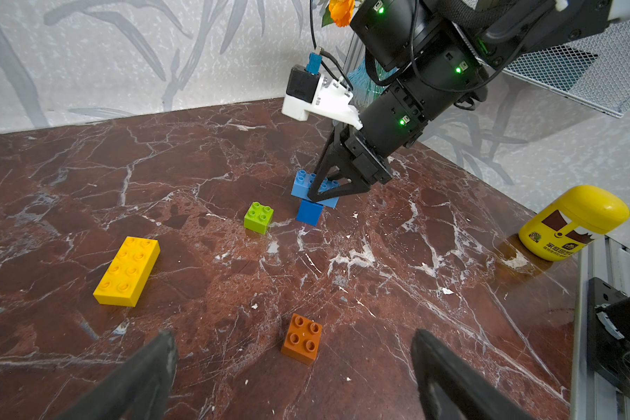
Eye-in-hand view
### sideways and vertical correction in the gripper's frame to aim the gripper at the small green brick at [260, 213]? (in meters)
left by 0.045m and down by 0.064m

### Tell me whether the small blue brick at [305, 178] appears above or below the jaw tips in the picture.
above

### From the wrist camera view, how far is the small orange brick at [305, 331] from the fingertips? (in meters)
0.152m

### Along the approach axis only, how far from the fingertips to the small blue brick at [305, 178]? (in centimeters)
25.1cm

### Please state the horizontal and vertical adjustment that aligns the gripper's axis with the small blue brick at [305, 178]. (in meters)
right by 0.017m and down by 0.027m

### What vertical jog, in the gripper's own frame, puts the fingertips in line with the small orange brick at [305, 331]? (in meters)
down by 0.119m

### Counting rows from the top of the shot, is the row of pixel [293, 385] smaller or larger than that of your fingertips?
larger

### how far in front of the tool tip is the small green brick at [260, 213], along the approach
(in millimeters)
223mm

